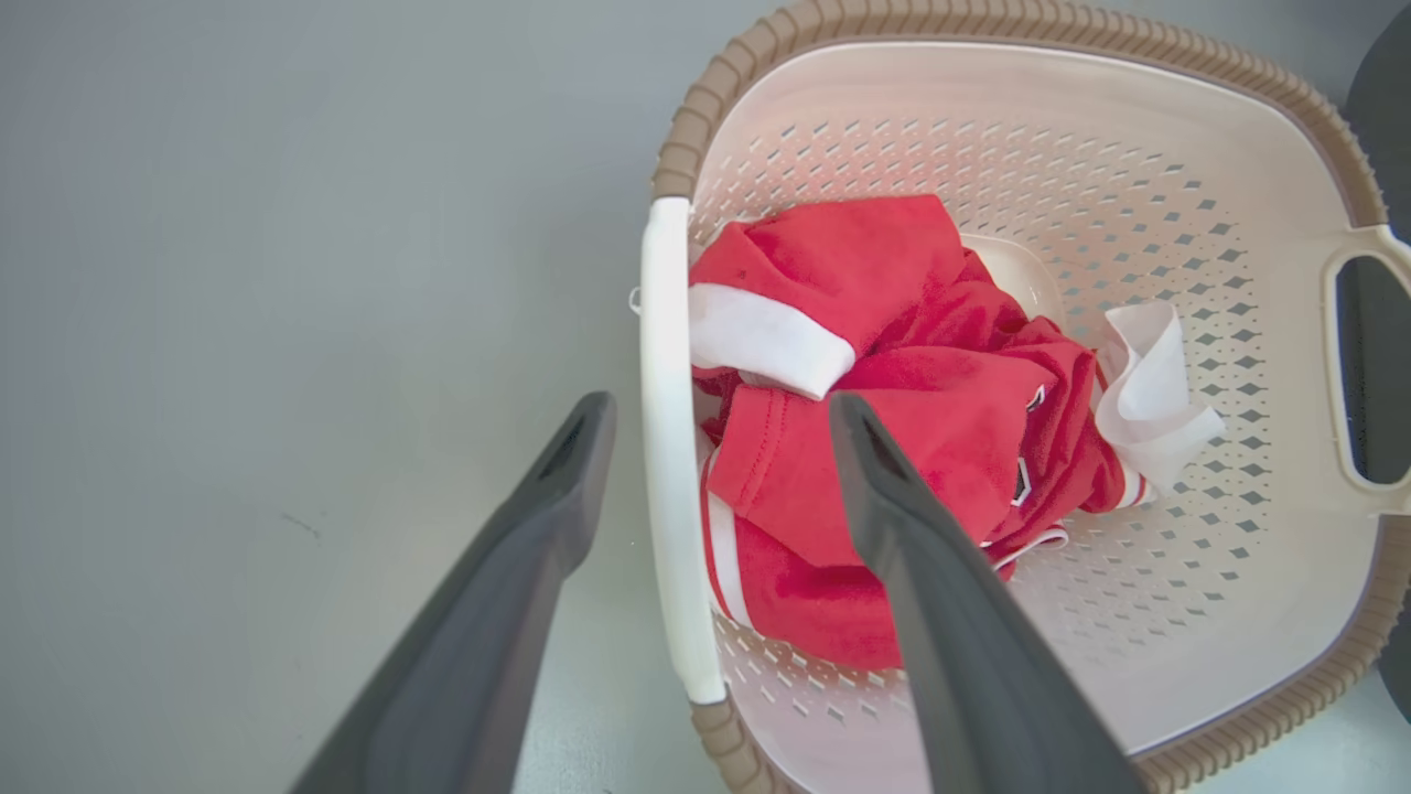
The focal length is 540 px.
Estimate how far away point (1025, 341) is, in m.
0.249
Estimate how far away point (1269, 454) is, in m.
0.219
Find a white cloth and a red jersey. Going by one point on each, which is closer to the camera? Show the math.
White cloth: at (1153, 386), depth ≈ 23.6 cm
Red jersey: at (937, 419), depth ≈ 15.6 cm
Depths: 15.6 < 23.6
Answer: red jersey
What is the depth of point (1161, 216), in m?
0.238
